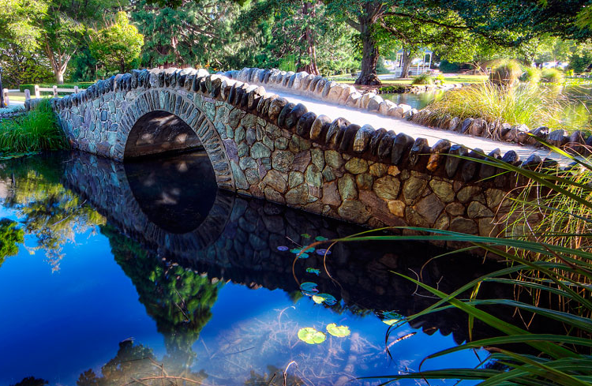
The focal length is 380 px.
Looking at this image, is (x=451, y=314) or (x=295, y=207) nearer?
(x=451, y=314)

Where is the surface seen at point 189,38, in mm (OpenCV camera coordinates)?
(-5559, -8117, 18850)

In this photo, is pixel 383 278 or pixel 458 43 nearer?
pixel 383 278

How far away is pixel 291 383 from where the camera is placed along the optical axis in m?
2.47

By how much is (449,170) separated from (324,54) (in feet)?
66.8

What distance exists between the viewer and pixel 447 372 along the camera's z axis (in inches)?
37.6

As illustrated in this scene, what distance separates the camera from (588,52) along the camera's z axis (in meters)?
26.1

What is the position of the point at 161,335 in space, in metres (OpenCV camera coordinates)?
(-1.00, 1.04, 2.97)

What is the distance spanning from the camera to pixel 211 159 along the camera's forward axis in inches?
238

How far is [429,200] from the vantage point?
13.5 ft

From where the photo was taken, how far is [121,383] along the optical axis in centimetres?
251

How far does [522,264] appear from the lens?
0.97 m

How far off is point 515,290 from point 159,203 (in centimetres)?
475

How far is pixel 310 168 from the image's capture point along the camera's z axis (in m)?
4.97

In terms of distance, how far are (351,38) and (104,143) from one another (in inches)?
576

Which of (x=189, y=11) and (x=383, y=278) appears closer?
(x=383, y=278)

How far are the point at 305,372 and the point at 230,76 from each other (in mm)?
8274

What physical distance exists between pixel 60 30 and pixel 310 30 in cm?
1408

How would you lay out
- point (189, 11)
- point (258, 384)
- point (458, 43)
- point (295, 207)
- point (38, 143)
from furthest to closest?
point (189, 11)
point (458, 43)
point (38, 143)
point (295, 207)
point (258, 384)

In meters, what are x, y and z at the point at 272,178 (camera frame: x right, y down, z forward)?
(-0.33, -0.24, 5.47)

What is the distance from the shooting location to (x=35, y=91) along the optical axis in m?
14.5

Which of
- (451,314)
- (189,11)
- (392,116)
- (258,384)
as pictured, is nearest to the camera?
(258,384)

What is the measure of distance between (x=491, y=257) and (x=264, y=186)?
3086mm
